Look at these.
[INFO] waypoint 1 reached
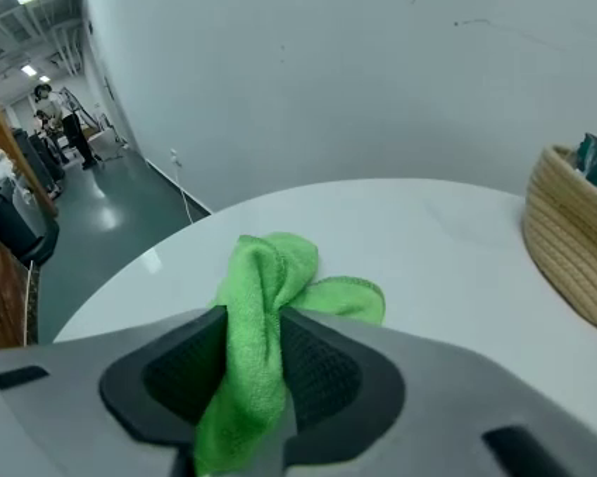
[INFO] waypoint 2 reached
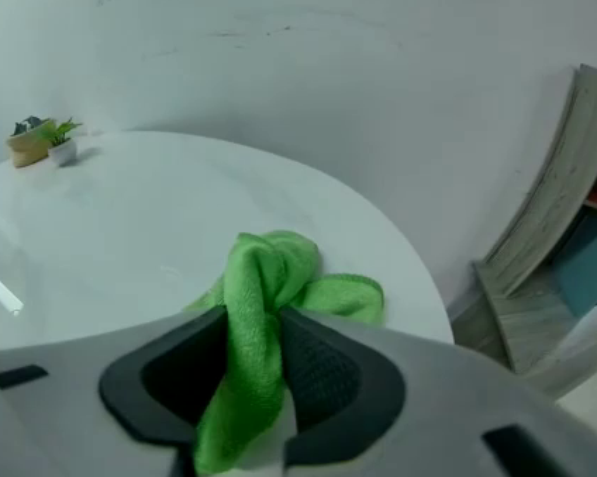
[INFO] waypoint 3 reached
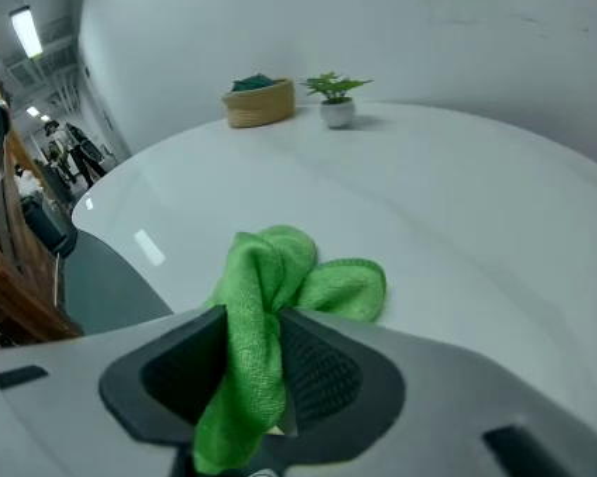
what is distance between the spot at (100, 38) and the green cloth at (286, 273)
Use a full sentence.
The vector from the spot at (100, 38) to the green cloth at (286, 273) has a length of 248.1 cm.

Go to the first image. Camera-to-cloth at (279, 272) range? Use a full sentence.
The distance from the camera to the cloth at (279, 272) comes out to 12.3 cm.

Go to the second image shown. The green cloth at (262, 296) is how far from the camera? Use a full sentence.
The distance between the lens and the green cloth at (262, 296) is 11.2 cm.

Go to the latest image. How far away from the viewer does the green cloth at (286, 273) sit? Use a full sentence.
Seen from the camera, the green cloth at (286, 273) lies at a depth of 12.7 cm.

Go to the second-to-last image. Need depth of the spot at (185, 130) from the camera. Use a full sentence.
The distance from the camera to the spot at (185, 130) comes out to 37.0 cm.

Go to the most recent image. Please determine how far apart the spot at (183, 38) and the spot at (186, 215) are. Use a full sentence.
The distance of the spot at (183, 38) from the spot at (186, 215) is about 86.7 cm.

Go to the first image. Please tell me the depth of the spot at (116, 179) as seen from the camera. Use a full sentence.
In camera coordinates, the spot at (116, 179) has a depth of 167.9 cm.

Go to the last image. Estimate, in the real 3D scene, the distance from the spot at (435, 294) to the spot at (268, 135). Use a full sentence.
Going straight from the spot at (435, 294) to the spot at (268, 135) covers 37.3 cm.

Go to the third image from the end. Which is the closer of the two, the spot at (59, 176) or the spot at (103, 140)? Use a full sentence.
Measured from the camera, the closer of the spot at (59, 176) and the spot at (103, 140) is the spot at (59, 176).

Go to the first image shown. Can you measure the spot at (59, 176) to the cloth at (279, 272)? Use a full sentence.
A straight line from the spot at (59, 176) to the cloth at (279, 272) would be 369.8 cm long.

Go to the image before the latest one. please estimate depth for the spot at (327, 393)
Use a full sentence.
The spot at (327, 393) appears at a camera distance of 7.5 cm.

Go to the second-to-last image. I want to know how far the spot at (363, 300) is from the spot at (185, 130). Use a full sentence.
Going straight from the spot at (363, 300) to the spot at (185, 130) covers 45.2 cm.

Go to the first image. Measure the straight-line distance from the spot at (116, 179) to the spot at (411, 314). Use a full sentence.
The spot at (116, 179) and the spot at (411, 314) are 261.2 cm apart.

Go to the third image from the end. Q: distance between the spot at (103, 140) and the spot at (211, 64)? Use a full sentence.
A straight line from the spot at (103, 140) to the spot at (211, 64) would be 384.1 cm long.

